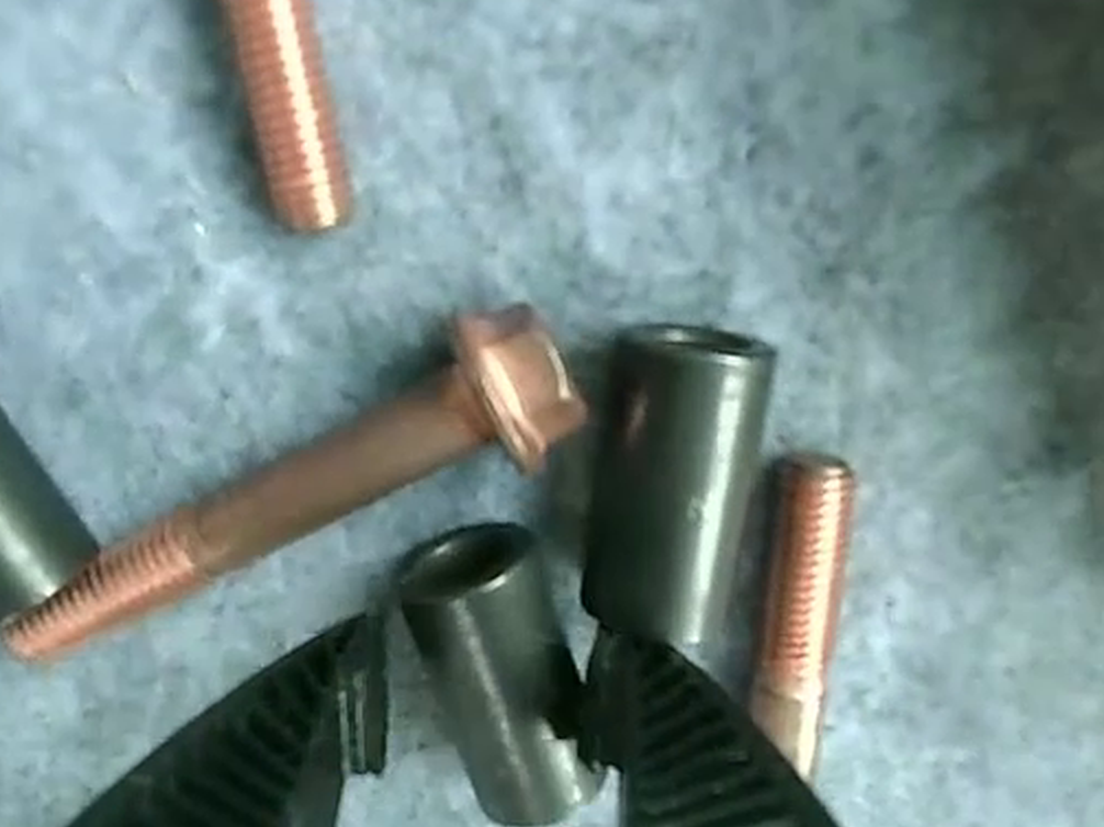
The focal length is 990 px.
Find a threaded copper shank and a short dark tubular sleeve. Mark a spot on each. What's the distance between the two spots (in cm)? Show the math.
Threaded copper shank: at (795, 602), depth ≈ 12.3 cm
Short dark tubular sleeve: at (499, 667), depth ≈ 11.4 cm
Gap across the image ≈ 3.7 cm
Depth gap = 12.3 - 11.4 = 0.9 cm
Total distance = √(gap across the image² + depth gap²) = √(3.7² + 0.9²) = 3.8 cm
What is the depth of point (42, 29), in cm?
10.4
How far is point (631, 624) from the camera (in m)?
0.114
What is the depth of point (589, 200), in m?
0.112
